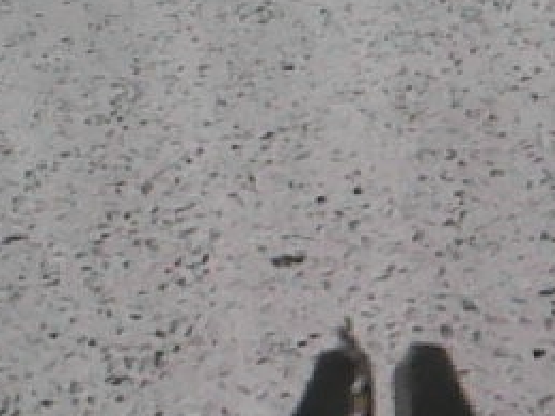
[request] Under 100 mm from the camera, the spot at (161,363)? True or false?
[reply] false
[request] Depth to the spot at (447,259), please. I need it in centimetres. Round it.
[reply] Its depth is about 19 cm.
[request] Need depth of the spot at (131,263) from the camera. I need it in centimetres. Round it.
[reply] The depth is 20 cm.
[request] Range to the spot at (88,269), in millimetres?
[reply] Roughly 200 mm from the viewpoint.
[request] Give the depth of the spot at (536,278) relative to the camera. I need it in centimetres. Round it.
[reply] The spot at (536,278) sits about 18 cm away.
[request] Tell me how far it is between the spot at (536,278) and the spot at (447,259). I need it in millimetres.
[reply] The distance is about 17 mm.
